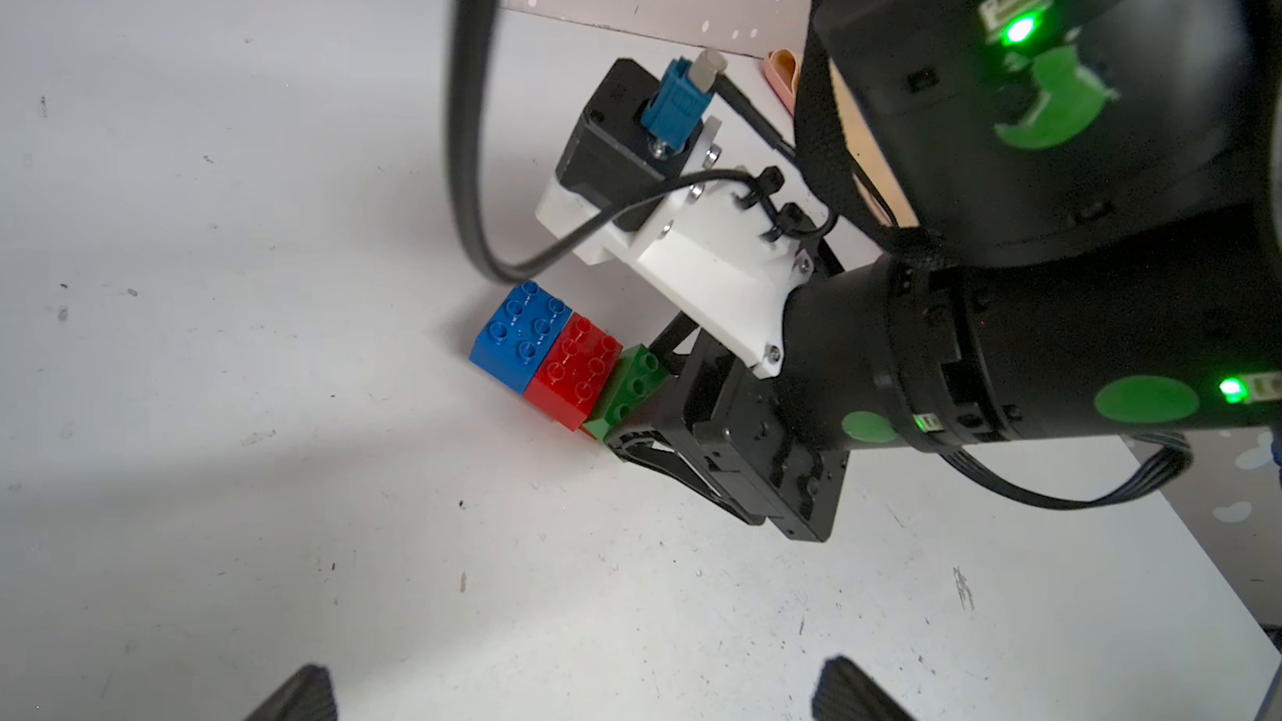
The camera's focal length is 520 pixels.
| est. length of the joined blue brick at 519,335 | 4.9 cm |
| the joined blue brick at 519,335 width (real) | 3.3 cm |
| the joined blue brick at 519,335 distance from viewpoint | 26.7 cm |
